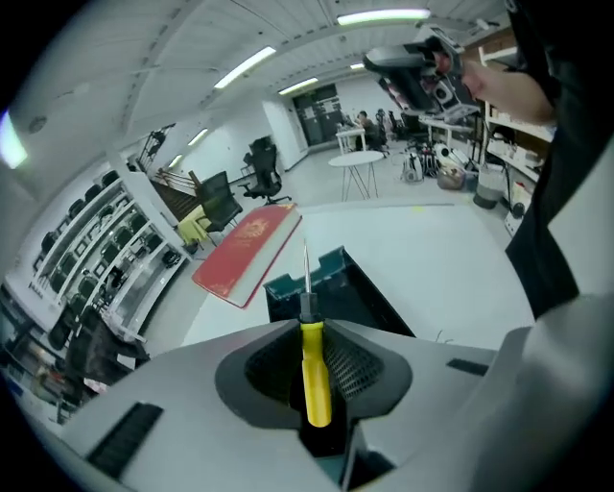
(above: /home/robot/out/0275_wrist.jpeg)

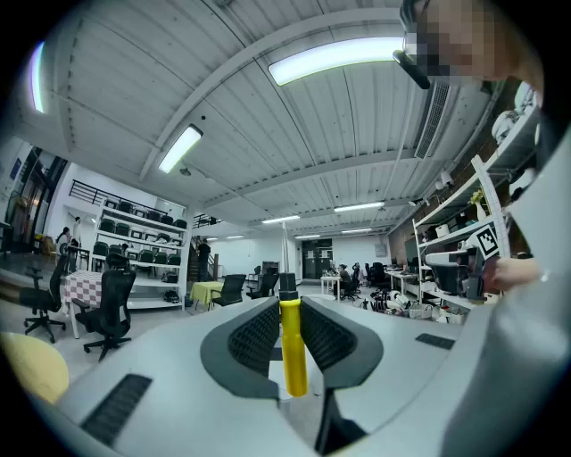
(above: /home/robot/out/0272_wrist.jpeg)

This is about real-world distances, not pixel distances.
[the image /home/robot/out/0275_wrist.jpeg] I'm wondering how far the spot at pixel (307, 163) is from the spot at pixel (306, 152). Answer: 1.72 meters
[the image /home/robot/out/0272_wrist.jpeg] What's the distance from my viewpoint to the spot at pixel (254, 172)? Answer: 2.55 meters
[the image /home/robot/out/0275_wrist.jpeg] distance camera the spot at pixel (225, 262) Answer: 0.28 meters
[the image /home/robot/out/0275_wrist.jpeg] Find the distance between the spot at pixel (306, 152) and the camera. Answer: 5.60 meters
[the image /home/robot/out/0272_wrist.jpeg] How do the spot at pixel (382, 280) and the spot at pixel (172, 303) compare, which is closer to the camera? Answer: the spot at pixel (172, 303)
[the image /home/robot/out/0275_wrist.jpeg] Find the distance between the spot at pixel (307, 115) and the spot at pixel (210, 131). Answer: 3.69 meters
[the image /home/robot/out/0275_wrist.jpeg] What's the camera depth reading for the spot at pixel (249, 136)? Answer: 3.74 meters
